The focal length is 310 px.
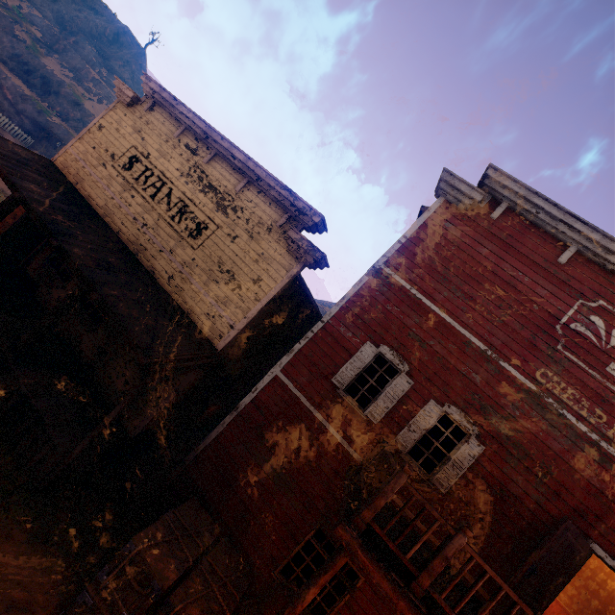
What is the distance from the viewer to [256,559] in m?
7.16

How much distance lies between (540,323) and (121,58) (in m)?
68.4

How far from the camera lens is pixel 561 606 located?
8.66 meters

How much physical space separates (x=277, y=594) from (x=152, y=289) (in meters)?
7.71

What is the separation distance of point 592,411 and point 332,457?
583 cm

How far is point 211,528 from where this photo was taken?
6.70 metres

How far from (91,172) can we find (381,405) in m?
12.3

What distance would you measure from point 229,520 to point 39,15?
199ft

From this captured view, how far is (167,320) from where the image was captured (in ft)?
25.7

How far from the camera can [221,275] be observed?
9000 mm

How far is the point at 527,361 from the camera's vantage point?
7.21 metres

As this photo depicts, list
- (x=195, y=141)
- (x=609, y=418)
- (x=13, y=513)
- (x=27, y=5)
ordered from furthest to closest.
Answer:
(x=27, y=5) > (x=195, y=141) > (x=609, y=418) > (x=13, y=513)

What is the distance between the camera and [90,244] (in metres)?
8.30

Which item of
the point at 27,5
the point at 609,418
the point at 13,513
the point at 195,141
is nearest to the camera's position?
the point at 13,513

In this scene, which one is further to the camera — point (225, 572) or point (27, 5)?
point (27, 5)

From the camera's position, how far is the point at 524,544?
6.39m

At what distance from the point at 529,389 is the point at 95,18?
71.3 m

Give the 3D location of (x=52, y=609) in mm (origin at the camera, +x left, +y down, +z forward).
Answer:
(4294, 5087, 5176)

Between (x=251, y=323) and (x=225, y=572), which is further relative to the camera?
(x=251, y=323)

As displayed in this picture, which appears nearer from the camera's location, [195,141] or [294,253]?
[294,253]

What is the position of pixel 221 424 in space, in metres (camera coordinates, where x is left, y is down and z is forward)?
(2.24, 3.05, 8.02)

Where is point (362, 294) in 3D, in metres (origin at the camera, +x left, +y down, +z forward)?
(-1.49, -0.35, 8.27)

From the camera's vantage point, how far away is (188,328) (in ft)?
27.2
